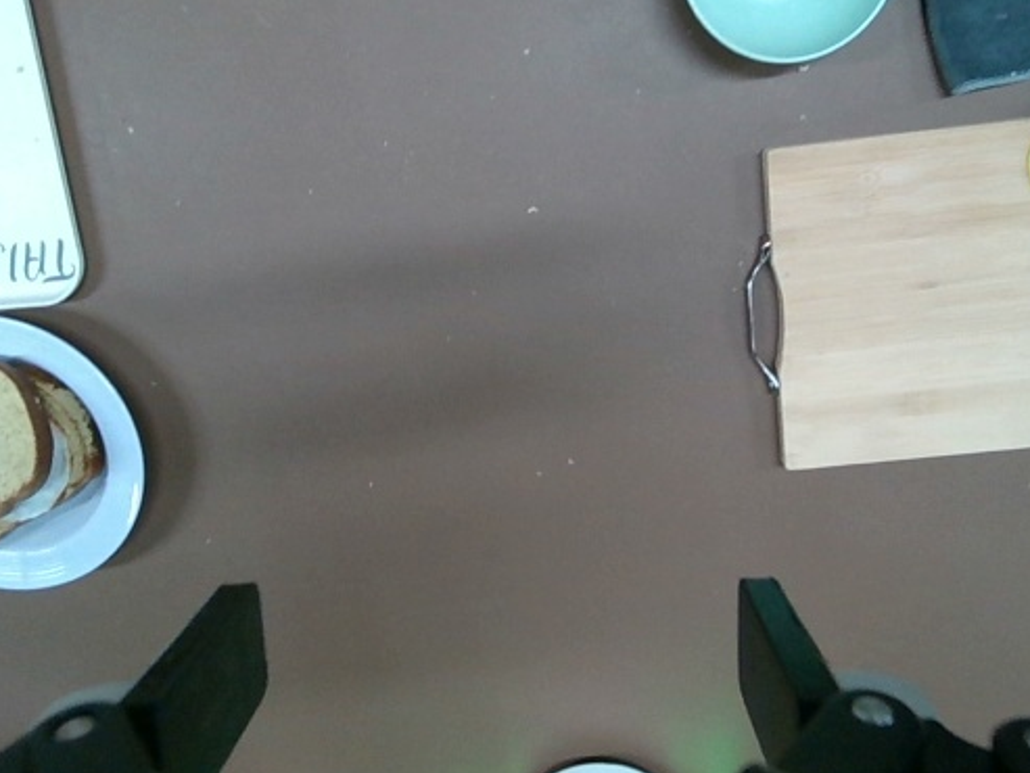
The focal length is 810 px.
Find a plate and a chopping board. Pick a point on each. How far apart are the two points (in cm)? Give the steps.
Plate: pixel (76, 537), depth ≈ 61.7 cm
Chopping board: pixel (953, 297), depth ≈ 56.7 cm
Offset in the image plane ≈ 67.6 cm
Depth offset = 61.7 − 56.7 = 5.0 cm
Straight-line distance = √(offset in the image plane² + depth offset²) = √(67.6² + 5.0²) = 67.8 cm
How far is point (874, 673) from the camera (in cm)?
64.5
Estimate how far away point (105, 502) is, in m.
0.608
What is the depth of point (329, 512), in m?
0.632
